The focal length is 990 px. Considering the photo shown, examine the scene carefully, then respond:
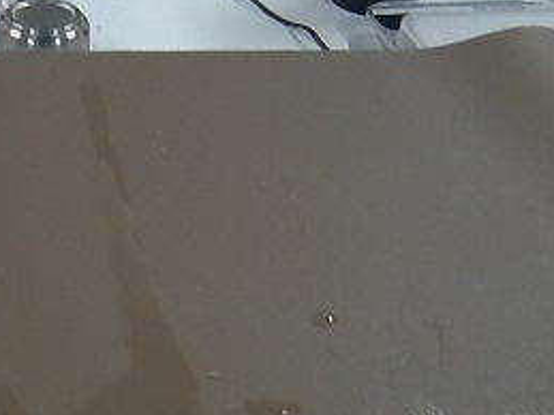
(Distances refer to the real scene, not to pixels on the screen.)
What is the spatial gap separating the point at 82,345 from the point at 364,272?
0.106 m

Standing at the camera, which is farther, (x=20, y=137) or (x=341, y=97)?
(x=341, y=97)

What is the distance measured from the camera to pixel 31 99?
1.385ft

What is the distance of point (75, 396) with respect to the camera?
0.286 m

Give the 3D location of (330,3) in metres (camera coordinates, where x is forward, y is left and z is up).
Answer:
(0.794, -0.039, 0.154)

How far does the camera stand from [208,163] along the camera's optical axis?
39.9 cm

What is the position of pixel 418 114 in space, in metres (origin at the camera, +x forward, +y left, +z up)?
(0.451, -0.060, 0.039)

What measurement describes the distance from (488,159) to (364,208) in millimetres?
69

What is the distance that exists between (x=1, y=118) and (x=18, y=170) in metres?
0.039

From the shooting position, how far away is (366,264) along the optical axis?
359 mm

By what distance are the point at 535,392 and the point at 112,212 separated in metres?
0.158

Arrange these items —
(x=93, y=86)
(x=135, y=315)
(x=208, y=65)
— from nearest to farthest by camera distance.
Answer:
(x=135, y=315) → (x=93, y=86) → (x=208, y=65)

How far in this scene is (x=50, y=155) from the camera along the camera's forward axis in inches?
15.37

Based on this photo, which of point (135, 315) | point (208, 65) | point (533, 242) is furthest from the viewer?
point (208, 65)

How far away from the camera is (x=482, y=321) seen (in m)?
0.342

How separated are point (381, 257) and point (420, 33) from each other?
0.351 meters

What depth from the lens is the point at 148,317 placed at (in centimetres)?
31.9

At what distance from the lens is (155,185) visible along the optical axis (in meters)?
0.382

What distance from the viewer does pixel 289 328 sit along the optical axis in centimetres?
32.5

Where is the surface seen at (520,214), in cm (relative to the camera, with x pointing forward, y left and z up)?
(39.7, -9.2, -0.4)

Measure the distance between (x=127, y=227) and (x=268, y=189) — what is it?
0.061 meters

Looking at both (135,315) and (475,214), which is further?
(475,214)

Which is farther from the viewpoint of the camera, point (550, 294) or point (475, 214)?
point (475, 214)
